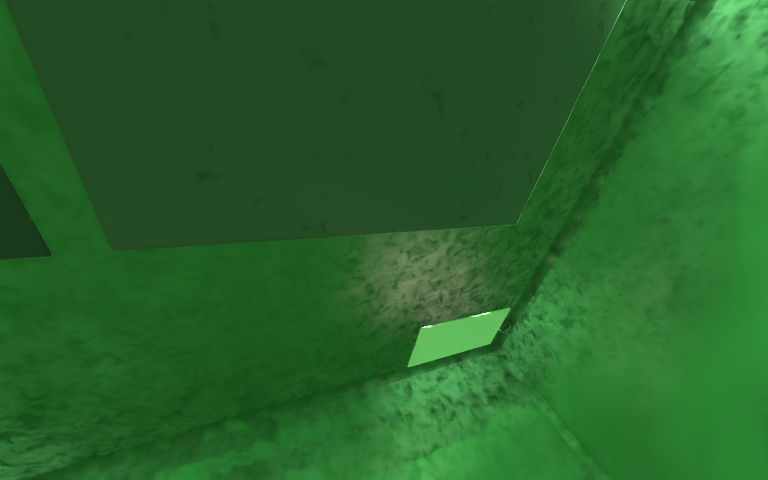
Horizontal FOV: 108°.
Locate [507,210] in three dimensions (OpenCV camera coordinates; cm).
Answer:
(29.6, -7.1, 67.2)

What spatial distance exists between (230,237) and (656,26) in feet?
2.87

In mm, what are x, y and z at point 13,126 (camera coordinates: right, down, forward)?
(-391, -120, 296)

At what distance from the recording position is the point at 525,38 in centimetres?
45.1

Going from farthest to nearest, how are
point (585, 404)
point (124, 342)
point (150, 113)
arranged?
point (585, 404)
point (124, 342)
point (150, 113)

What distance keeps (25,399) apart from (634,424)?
1.27 metres

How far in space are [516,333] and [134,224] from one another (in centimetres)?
109.2

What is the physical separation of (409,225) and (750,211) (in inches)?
24.41

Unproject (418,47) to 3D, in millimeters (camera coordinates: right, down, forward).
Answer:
(49, -274, 399)

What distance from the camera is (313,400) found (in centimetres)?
80.9

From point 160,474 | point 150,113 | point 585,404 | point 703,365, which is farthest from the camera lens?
point 585,404

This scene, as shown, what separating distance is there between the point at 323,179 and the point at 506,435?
2.954 feet

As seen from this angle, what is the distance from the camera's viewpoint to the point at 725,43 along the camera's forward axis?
1.720 feet

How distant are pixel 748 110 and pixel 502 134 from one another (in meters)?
0.43

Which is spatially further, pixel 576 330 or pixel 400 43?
pixel 576 330

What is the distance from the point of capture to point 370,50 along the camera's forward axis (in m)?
0.38

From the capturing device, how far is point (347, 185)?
1.566 feet

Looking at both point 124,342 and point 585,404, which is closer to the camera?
point 124,342

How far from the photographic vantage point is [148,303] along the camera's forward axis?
46.3cm

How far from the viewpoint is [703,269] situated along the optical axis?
0.57m

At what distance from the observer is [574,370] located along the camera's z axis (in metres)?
0.83

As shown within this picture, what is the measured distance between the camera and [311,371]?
29.21 inches

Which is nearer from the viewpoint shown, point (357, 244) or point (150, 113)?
point (150, 113)
